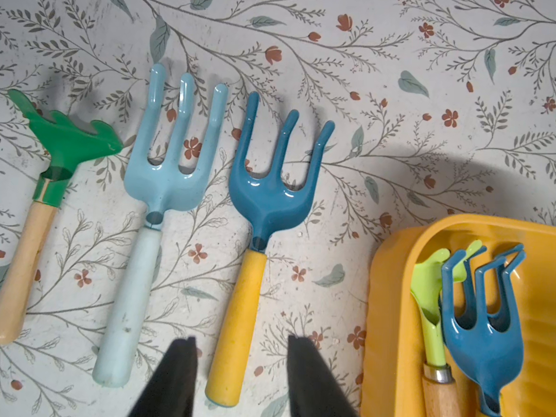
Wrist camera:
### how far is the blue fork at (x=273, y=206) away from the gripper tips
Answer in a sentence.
From the end effector fingertips to the blue fork at (x=273, y=206) it is 0.163 m.

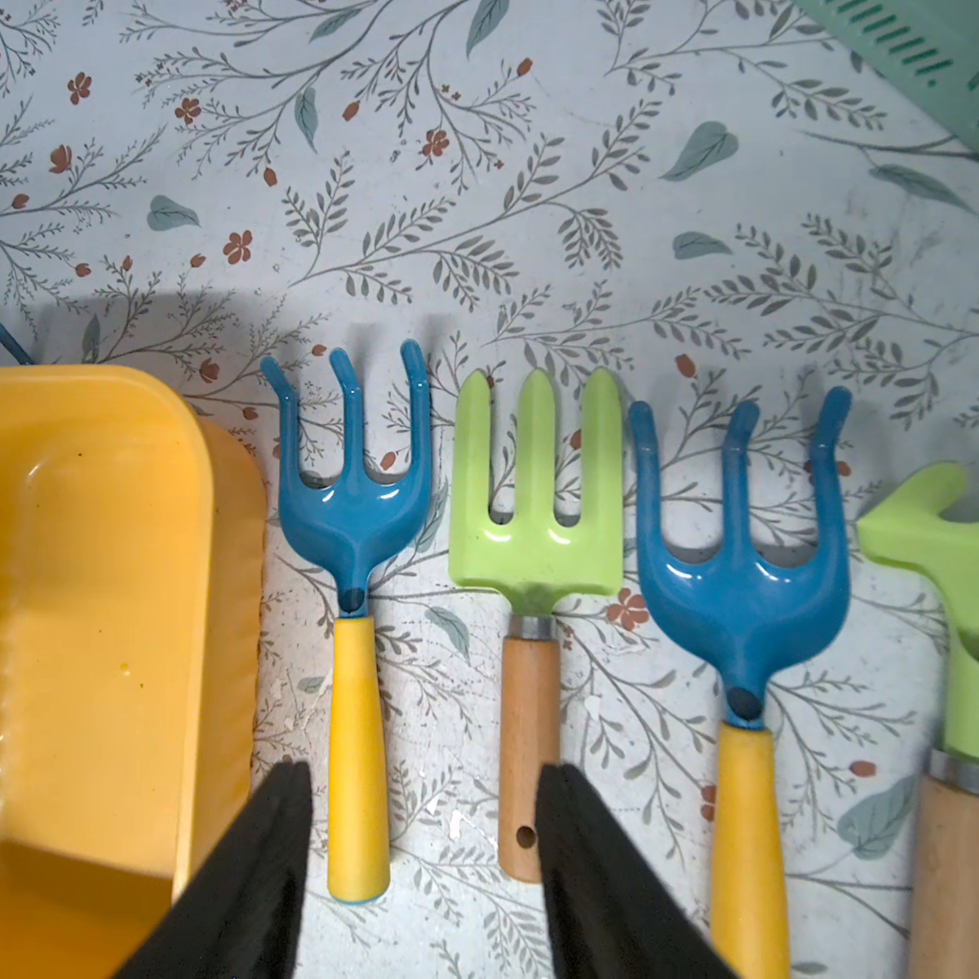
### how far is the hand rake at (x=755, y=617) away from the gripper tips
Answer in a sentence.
From the end effector fingertips to the hand rake at (x=755, y=617) it is 0.167 m.

